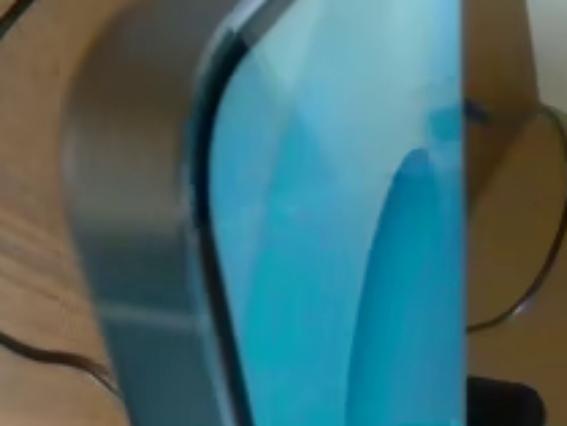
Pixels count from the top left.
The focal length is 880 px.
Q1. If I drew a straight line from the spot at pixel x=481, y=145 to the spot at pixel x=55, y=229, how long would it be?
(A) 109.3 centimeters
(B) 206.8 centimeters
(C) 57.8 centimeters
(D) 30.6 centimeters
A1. C

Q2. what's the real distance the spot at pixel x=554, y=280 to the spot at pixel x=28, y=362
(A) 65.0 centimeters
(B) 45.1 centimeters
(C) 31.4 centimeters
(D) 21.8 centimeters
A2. A

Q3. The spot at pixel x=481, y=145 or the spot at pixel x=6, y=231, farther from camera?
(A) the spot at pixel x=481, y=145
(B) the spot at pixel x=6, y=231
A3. A

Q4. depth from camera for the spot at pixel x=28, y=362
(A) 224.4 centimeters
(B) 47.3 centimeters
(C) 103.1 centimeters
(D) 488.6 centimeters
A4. B

